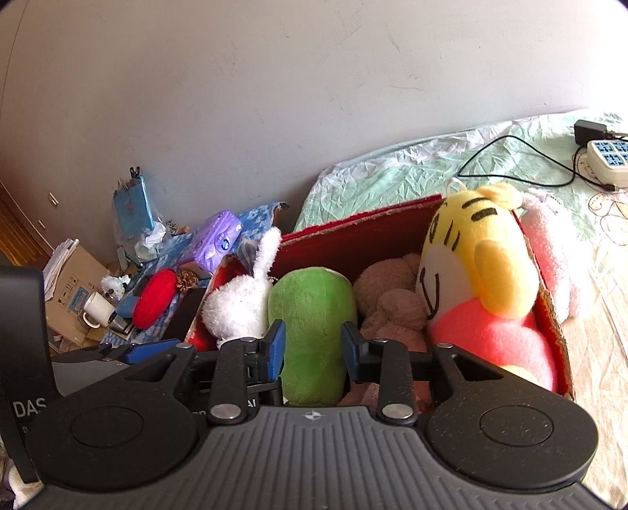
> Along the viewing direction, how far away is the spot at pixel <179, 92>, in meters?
0.608
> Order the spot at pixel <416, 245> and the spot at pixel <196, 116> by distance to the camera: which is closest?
spot at pixel <416, 245>
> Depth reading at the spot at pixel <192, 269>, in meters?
0.596
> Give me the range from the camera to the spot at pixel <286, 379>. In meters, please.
0.221
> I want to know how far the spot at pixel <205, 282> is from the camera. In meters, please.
0.601
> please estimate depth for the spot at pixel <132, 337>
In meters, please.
0.591
